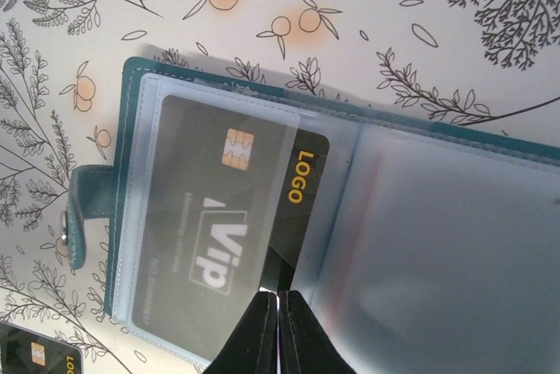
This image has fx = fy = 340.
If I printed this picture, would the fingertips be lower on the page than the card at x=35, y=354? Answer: No.
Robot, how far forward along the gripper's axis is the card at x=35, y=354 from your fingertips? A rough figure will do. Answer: 4 cm or so.
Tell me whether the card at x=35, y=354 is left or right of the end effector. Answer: It's left for the card at x=35, y=354.
